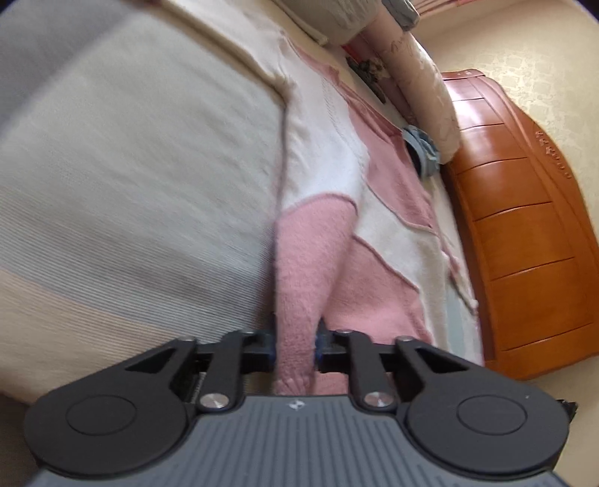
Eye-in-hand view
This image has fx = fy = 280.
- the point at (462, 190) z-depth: 101 centimetres
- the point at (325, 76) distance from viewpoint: 39 centimetres
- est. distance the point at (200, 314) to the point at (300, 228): 8 centimetres
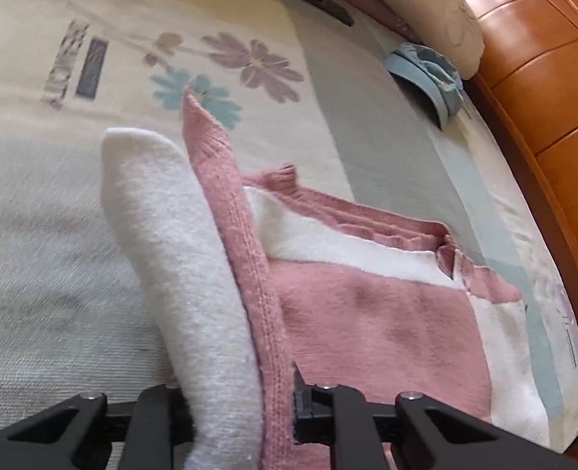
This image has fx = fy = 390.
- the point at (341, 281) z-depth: 22 centimetres
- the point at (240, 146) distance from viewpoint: 27 centimetres
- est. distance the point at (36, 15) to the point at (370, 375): 34 centimetres
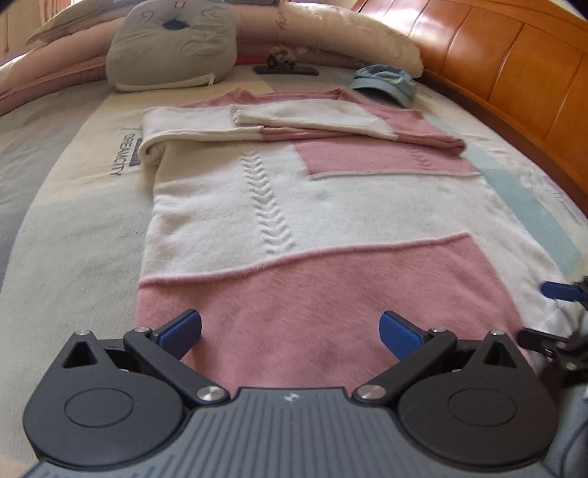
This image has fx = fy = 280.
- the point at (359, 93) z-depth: 53 centimetres
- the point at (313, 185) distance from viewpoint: 25 centimetres
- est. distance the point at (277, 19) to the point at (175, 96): 44 centimetres
